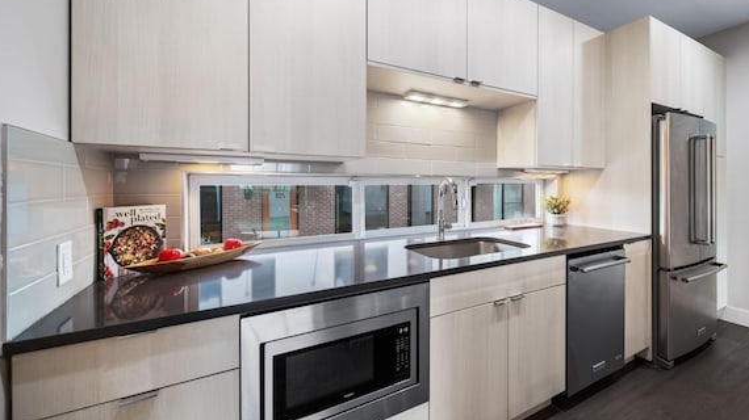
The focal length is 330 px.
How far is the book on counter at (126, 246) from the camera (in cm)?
125.3
